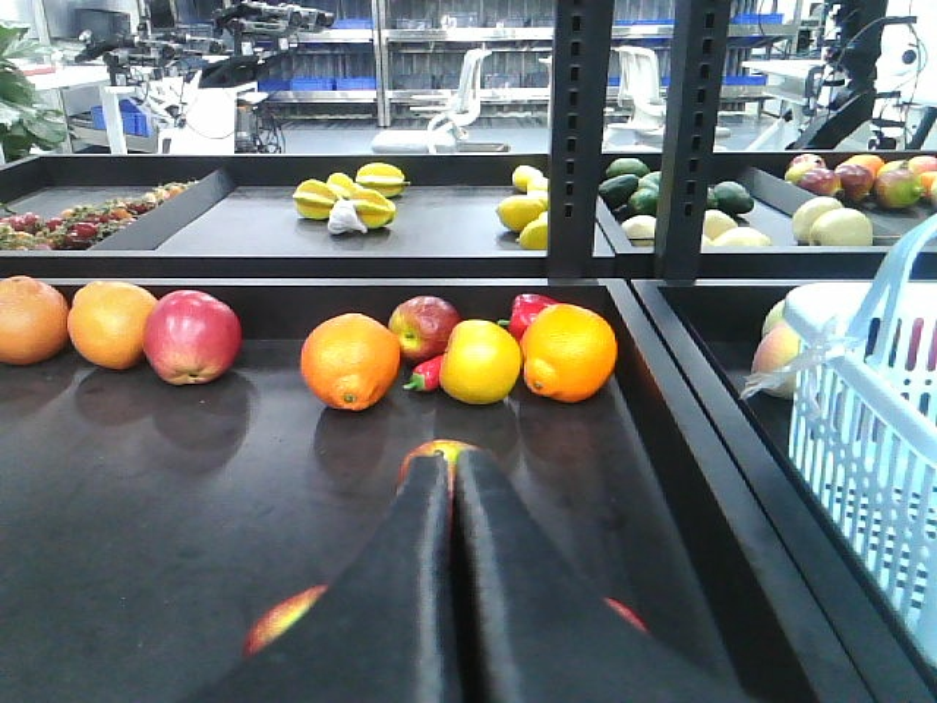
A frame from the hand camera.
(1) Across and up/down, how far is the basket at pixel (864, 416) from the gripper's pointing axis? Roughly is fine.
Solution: 27 centimetres right, then 15 centimetres down
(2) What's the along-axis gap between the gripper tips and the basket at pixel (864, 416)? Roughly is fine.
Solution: 30 centimetres
